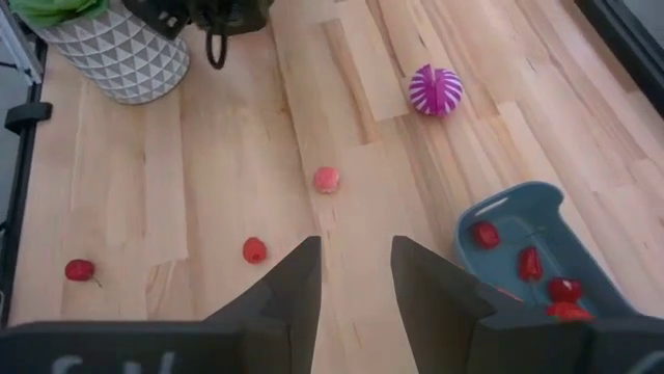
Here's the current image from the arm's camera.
the red tomato near x=485, y=232 left or right of hand: Right
the red tomato near x=485, y=232 approach depth from the jaw tips: 7.2 in
